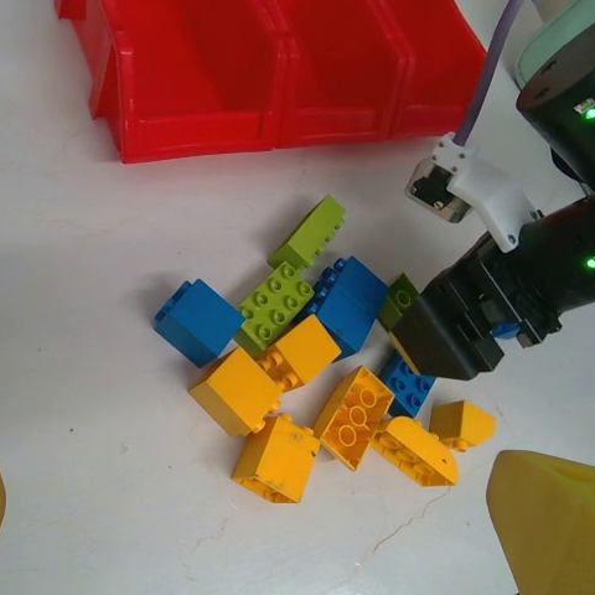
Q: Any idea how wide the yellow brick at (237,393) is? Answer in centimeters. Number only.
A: 4.3
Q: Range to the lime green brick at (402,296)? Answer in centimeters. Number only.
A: 37.4
